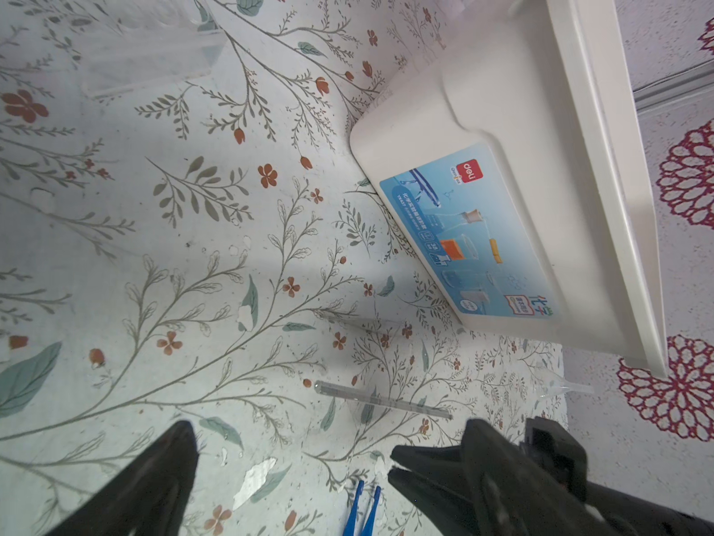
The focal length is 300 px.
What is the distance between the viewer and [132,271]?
0.154 metres

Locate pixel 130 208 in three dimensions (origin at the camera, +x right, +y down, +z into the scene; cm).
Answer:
(-12.5, -3.1, 15.6)

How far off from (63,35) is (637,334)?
425 millimetres

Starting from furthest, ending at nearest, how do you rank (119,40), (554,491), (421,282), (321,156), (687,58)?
(687,58)
(421,282)
(321,156)
(119,40)
(554,491)

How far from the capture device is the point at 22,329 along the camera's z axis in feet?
0.405

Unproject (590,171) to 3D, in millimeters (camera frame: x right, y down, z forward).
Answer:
(136, -53, 187)

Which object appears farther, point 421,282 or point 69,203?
point 421,282

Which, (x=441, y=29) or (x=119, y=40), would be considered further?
(x=441, y=29)

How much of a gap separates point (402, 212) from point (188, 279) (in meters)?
0.197

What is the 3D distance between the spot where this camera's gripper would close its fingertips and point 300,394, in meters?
0.137

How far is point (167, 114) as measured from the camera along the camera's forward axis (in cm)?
17.4

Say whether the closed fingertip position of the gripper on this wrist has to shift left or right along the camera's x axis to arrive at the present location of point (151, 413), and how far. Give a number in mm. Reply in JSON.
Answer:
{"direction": "left", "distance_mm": 103}

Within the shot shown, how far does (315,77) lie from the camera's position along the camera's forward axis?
0.260m

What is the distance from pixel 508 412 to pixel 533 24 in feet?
1.524

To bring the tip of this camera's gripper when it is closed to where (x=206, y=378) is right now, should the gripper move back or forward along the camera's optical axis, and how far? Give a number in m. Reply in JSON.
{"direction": "forward", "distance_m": 0.082}

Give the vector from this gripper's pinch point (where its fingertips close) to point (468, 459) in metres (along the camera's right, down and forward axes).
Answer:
(0.042, 0.005, 0.002)

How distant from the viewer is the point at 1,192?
122 mm

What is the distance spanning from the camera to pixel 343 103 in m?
0.282

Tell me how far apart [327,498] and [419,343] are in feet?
0.524

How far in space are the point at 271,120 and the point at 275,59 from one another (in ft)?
0.163

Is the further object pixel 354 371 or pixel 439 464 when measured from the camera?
pixel 354 371

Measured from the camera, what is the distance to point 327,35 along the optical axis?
27.6 centimetres

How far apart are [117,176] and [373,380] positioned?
0.236 meters

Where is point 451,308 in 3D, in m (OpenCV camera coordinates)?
(0.115, 0.047, 0.383)

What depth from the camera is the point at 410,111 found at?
0.220m

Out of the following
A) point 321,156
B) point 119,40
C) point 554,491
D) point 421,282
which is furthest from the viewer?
point 421,282

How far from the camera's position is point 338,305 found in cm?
25.4
